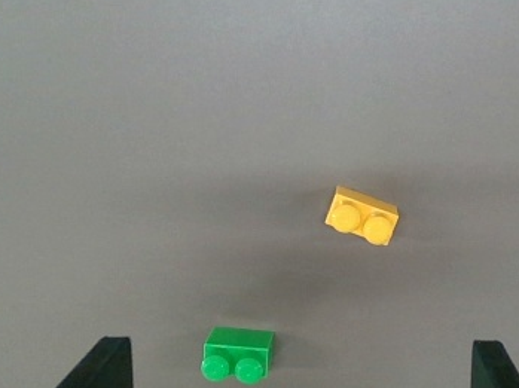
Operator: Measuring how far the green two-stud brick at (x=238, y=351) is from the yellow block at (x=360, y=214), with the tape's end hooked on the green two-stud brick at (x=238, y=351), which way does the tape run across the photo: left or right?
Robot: right
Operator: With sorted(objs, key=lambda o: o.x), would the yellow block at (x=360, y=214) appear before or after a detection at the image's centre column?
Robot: after
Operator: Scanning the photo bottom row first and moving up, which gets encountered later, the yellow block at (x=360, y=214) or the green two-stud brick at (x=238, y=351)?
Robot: the yellow block
